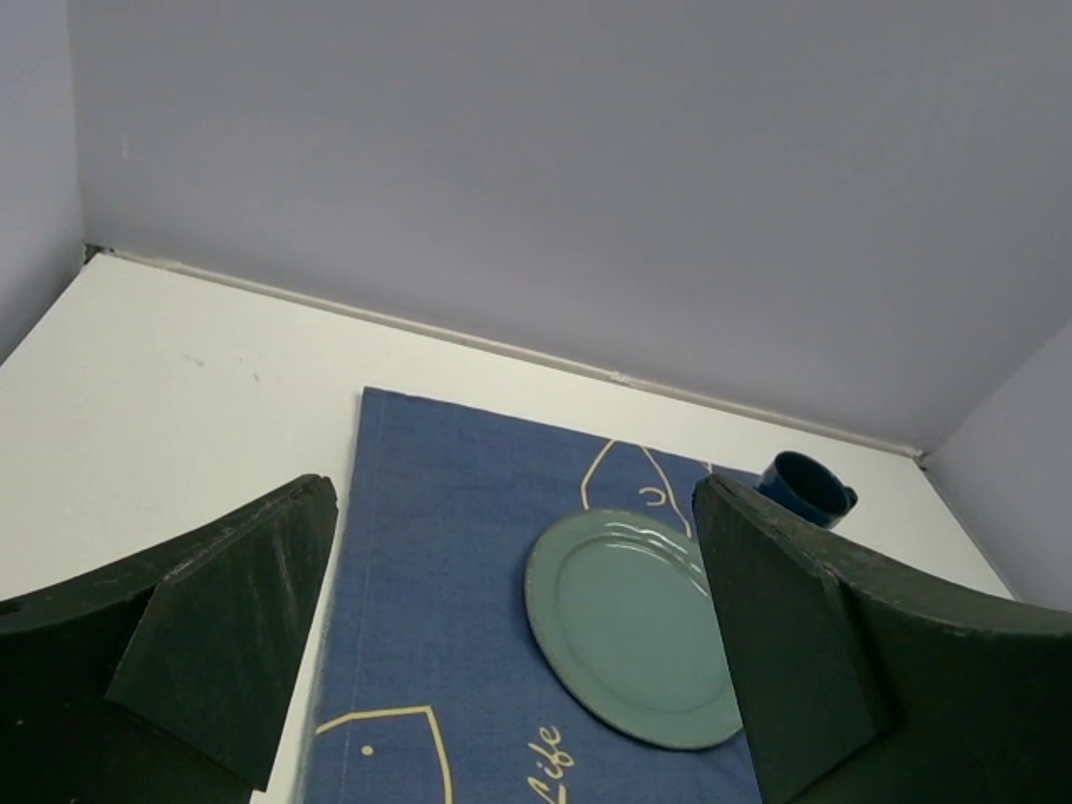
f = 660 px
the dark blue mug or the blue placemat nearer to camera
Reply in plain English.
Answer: Looks like the blue placemat.
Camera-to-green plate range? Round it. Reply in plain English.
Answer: 56 cm, roughly.
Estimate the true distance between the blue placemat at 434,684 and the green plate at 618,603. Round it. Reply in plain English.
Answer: Roughly 18 cm in a straight line.
